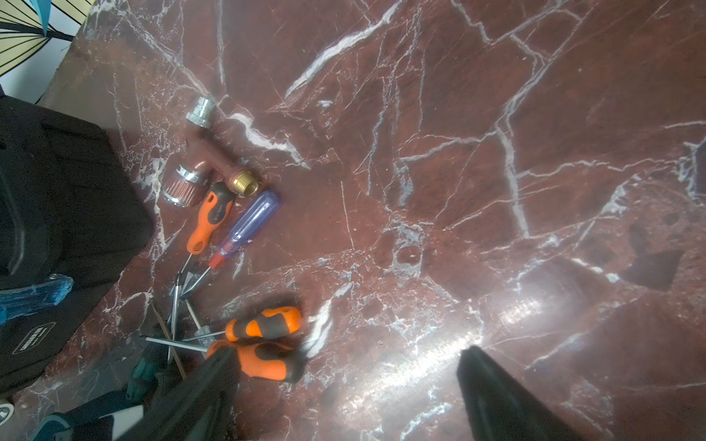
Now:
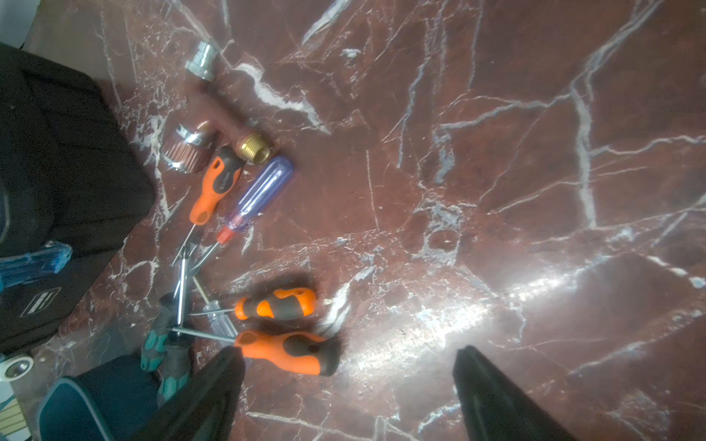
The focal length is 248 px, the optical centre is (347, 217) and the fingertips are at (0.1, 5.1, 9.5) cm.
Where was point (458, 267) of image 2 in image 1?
[423, 278]
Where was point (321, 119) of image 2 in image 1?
[302, 157]
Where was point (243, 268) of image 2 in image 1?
[234, 292]
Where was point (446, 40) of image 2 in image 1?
[399, 93]
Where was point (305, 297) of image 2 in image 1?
[290, 315]
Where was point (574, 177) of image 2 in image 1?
[507, 196]
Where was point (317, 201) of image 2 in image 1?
[300, 227]
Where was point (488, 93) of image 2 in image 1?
[434, 132]
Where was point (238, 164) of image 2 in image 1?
[230, 197]
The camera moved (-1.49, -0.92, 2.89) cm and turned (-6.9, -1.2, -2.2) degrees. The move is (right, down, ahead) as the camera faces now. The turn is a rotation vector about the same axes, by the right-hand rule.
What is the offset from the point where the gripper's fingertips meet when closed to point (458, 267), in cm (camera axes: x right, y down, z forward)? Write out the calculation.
Match in image 1: (423, 278)
Lens distortion: small
With the camera's turn undone = (423, 278) rotated by (6.9, 1.2, 2.2) degrees = (425, 250)
Parallax in x = 425 - 458 = -33 px
Pixels from centre = 425 - 347 = 78 px
Depth = (focal length * move right - pixels from centre * move ahead) / parallax = (248 * (-1.49) - 78 * 2.89) / (-33) = (-369.52 - 225.42) / (-33) = -594.94 / (-33) = 18.0 cm
Right of the camera ≈ 8.1 cm
Down from the camera ≈ 3.4 cm
Offset = (right, down, depth) - fingertips = (8.1, 3.4, 18.0) - (0.1, 5.1, 9.5) = (8.0, -1.7, 8.5) cm
Between the fingers? no
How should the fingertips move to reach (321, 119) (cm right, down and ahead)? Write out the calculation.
Match in image 1: (302, 157)
Lens distortion: small
With the camera's turn undone = (302, 157) rotated by (6.9, 1.2, 2.2) degrees = (309, 123)
Parallax in x = 309 - 321 = -12 px
Pixels from centre = 309 - 347 = -38 px
Depth = (focal length * move right - pixels from centre * move ahead) / parallax = (248 * (-1.49) - (-38) * 2.89) / (-12) = (-369.52 - (-109.82)) / (-12) = -259.7 / (-12) = 21.6 cm
Right of the camera ≈ -2.3 cm
Down from the camera ≈ -8.0 cm
Offset = (right, down, depth) - fingertips = (-2.3, -8.0, 21.6) - (0.1, 5.1, 9.5) = (-2.4, -13.1, 12.1) cm
Between the fingers? no
